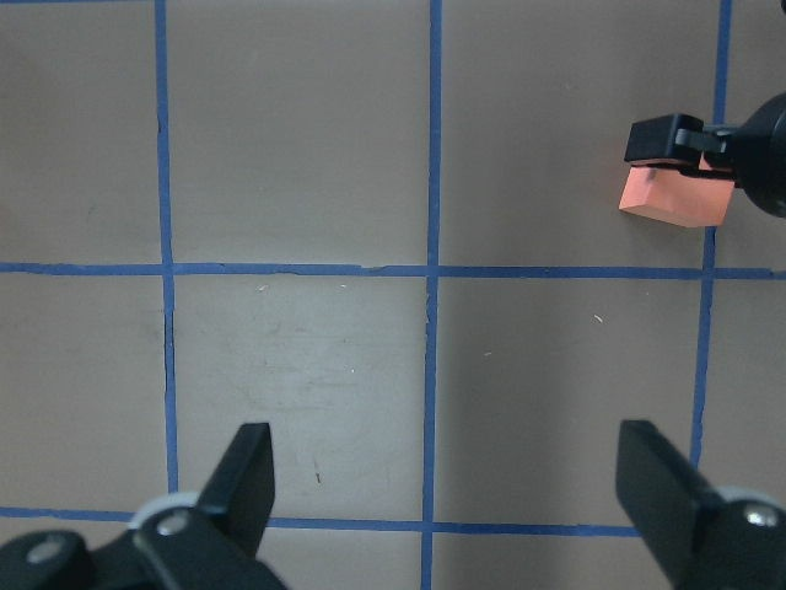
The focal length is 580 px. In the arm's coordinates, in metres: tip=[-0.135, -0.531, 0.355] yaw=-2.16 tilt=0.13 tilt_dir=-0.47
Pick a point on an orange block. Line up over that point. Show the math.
Orange block: pixel (665, 196)
Going straight down, the gripper lands at: (432, 305)
Error right in the picture: about 0.178 m
Error up in the picture: about 0.090 m
Picture right, in the arm's axes = (cos(yaw), sin(yaw)) = (cos(-2.16), sin(-2.16)) = (-0.556, -0.831)
Picture up, in the arm's axes = (-sin(yaw), cos(yaw)) = (0.831, -0.556)
Move = error right * picture right + error up * picture up = 0.178 * (-0.556, -0.831) + 0.090 * (0.831, -0.556) = (-0.024, -0.198) m
Target = tip + move = (-0.135, -0.531) + (-0.024, -0.198) = (-0.159, -0.729) m
Length of the move = sqrt((-0.024)^2 + (-0.198)^2) = 0.199 m
Lined up before the move (within 0.02 m)? 0.199 >= 0.02, so no
